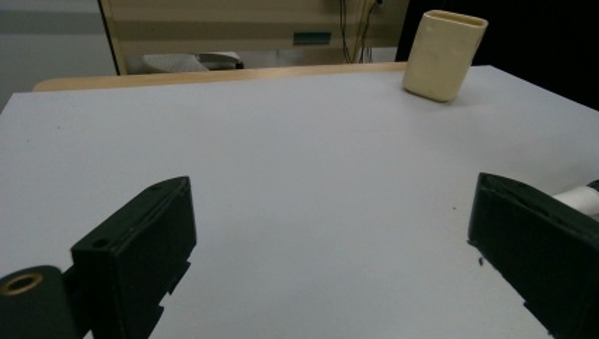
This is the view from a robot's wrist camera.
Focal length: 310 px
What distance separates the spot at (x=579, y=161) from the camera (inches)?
14.3 in
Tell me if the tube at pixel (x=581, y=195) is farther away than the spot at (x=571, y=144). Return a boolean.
False
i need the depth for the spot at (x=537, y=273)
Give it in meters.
0.071 m
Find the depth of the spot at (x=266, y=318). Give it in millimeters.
177 mm
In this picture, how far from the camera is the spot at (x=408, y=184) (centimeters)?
29.3 cm
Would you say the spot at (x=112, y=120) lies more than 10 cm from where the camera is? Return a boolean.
True
